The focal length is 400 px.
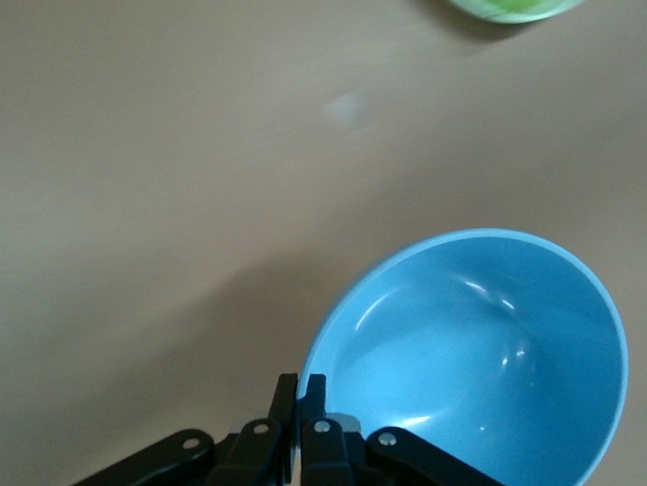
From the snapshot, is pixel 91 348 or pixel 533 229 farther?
pixel 533 229

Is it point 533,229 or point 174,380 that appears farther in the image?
point 533,229

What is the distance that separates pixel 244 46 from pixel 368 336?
0.21 m

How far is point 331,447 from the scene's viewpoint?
10.5cm

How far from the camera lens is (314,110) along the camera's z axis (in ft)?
0.93

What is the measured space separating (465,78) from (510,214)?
12.2 cm

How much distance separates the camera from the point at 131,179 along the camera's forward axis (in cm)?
25.5

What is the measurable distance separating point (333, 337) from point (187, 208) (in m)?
0.15

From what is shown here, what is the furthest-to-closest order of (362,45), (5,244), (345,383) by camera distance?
(362,45) > (5,244) > (345,383)

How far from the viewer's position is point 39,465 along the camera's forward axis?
263 millimetres

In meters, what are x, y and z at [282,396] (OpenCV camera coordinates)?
(-0.014, 0.055, 0.139)

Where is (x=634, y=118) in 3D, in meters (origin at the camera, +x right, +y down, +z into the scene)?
(0.294, -0.117, 0.369)

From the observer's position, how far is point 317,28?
0.900 ft

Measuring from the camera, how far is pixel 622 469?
1.459 feet

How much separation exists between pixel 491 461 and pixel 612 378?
0.191 ft

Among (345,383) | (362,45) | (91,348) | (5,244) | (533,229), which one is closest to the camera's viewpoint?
(345,383)

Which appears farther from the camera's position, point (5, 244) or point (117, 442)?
point (117, 442)

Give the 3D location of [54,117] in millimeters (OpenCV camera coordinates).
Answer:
(-162, -76, 239)

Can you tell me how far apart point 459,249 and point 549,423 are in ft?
0.27

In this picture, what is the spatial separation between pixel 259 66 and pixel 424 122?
0.430 feet

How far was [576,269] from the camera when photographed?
0.14m

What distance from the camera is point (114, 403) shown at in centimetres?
27.0

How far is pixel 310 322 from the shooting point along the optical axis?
306mm
